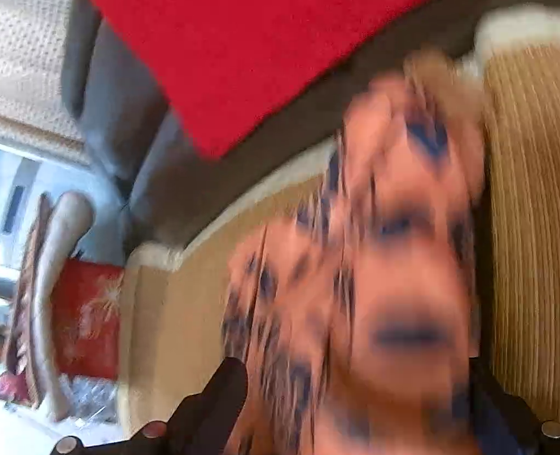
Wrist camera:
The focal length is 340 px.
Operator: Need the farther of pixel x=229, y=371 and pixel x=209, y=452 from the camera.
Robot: pixel x=229, y=371
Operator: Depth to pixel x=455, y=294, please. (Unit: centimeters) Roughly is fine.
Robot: 9
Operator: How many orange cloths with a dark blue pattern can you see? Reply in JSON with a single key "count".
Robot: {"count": 1}
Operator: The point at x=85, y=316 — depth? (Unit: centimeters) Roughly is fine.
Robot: 71
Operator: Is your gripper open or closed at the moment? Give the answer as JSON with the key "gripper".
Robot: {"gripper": "open"}
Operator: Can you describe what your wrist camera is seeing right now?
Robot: I'm looking at an orange cloth with a dark blue pattern, blurred and bunched up on a ribbed tan surface with a pale edge. Behind it are dark grey upholstery and a bright red piece of fabric, and the tips of my gripper show along the bottom. At the left there is a curved, pale wooden-looking piece beside something red with a light pattern.
